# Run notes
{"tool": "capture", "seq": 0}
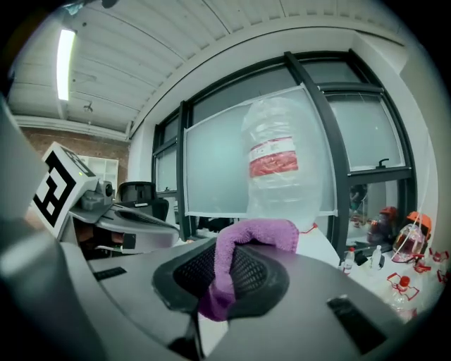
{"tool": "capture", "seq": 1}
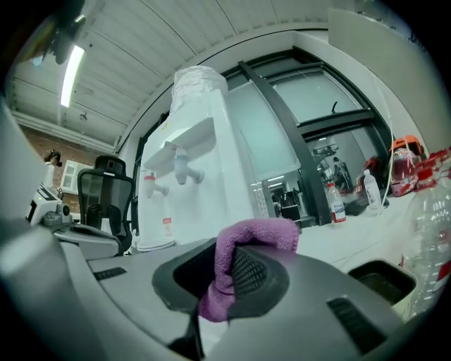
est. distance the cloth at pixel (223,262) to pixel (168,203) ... 196 millimeters.
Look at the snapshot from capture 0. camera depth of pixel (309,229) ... 281 millimeters.
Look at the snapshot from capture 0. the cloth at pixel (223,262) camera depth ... 83 millimeters.
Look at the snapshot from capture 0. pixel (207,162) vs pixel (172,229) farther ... Pixel (207,162).
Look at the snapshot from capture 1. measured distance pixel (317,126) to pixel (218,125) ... 851 millimeters.
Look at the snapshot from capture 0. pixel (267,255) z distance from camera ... 64 millimeters.
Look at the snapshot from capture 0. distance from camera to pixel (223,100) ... 1203 millimeters.
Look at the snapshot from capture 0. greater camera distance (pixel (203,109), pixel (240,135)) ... Pixel (203,109).
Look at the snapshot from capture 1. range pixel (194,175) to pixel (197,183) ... 17 millimeters.
